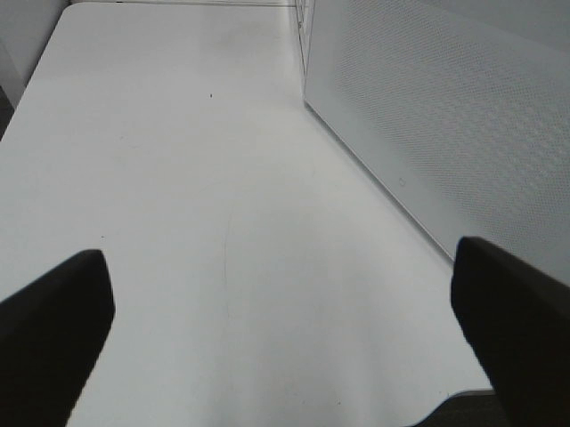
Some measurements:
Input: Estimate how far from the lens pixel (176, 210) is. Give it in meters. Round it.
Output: It's 0.44m away.
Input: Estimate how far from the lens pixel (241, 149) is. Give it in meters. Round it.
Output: It's 0.50m away.
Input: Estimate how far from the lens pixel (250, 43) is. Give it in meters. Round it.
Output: It's 0.63m away.
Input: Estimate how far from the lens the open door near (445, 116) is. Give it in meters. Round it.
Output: It's 0.34m away.
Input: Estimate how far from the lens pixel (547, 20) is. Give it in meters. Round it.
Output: It's 0.25m away.
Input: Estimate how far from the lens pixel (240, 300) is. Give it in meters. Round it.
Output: It's 0.39m away.
